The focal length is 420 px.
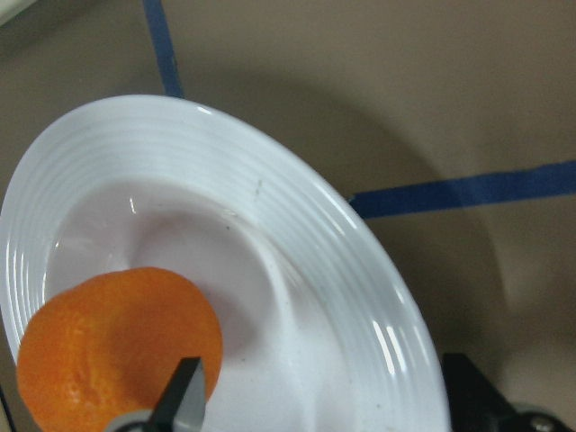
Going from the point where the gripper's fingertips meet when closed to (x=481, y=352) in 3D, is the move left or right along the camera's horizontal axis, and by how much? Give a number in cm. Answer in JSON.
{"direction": "right", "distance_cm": 5.6}

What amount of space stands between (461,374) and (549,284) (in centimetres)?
4.0

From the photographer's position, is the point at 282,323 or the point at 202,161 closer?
the point at 202,161

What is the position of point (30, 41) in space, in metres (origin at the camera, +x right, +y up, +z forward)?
(-0.133, 0.089, 0.213)

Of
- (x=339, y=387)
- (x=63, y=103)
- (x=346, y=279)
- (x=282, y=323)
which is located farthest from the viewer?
(x=63, y=103)

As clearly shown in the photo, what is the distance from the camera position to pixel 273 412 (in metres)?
0.191

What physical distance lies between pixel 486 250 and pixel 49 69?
0.219 meters

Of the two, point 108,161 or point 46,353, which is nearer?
point 46,353

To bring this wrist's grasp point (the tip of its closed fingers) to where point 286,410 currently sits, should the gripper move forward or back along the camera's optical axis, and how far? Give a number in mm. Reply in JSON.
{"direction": "forward", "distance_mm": 27}

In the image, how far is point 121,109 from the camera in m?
0.154

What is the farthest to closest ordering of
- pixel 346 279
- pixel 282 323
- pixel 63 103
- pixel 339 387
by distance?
pixel 63 103, pixel 282 323, pixel 339 387, pixel 346 279

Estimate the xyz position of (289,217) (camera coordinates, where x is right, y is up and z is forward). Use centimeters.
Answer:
(0.0, 0.0, 13.4)

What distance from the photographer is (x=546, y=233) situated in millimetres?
130

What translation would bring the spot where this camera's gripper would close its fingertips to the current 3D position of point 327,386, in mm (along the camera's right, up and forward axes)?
(3, -9, 5)

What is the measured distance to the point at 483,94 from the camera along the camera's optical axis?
0.423 feet

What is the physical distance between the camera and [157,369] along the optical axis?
14.2 centimetres

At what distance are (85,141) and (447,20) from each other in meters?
0.140

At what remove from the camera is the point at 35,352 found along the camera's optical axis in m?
0.140

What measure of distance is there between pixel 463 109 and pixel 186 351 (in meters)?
0.127

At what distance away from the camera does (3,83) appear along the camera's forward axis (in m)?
0.231

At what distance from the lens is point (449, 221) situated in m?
0.143

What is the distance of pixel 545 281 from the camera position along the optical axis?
133 mm

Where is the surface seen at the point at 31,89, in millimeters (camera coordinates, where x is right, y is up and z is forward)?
(-137, 67, 221)

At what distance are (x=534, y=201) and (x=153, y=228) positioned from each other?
0.480 ft

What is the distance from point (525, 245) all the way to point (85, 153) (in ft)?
0.547

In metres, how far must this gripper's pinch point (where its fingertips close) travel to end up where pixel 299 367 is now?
0.020

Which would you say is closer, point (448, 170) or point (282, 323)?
point (448, 170)
